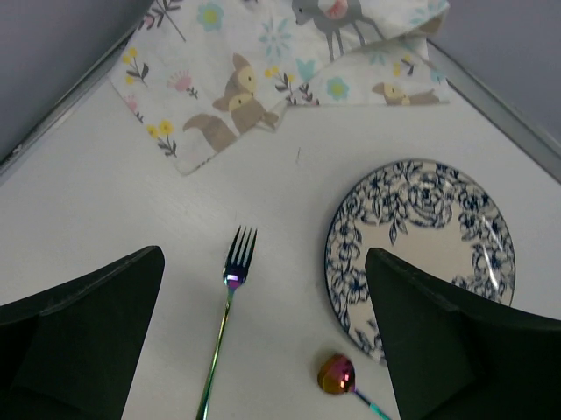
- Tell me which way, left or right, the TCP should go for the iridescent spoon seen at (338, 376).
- Right.
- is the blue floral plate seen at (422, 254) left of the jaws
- No.
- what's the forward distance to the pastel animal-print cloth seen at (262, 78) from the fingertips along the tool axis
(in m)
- ~0.255 metres.
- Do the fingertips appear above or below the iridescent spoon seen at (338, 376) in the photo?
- Above.
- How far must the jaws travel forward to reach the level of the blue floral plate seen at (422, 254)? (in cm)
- ~12.1 centimetres.
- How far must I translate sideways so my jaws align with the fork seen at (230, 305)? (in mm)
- Left by 40 millimetres.
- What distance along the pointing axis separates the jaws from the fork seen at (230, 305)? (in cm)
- ~6.0 centimetres.
